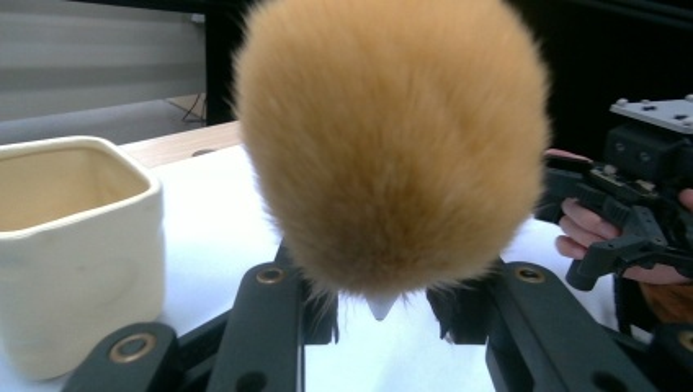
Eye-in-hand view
The surface at (411, 355) is how far from the surface at (185, 180)? Use centimeters. Digits only.
29.6
What is the distance between the surface at (646, 131) and the surface at (87, 250), measured point to point? Use centimeters. Digits only.
36.4
Depth reading at the surface at (411, 355)? Use centimeters. Digits only.
27.5
